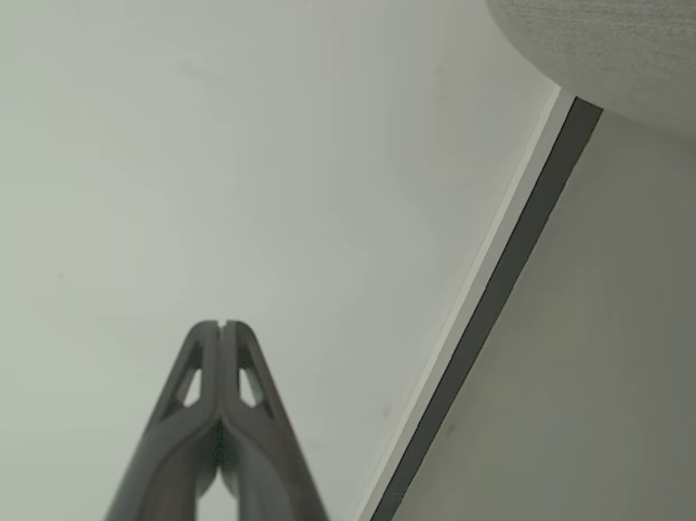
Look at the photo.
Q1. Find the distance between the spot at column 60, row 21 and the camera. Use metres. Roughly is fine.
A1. 0.50

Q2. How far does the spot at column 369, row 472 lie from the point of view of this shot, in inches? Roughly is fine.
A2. 36

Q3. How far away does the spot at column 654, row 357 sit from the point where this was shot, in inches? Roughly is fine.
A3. 23

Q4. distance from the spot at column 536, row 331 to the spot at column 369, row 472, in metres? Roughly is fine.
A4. 0.37

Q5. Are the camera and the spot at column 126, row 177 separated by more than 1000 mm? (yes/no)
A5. no

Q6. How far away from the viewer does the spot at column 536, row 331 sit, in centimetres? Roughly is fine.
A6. 75

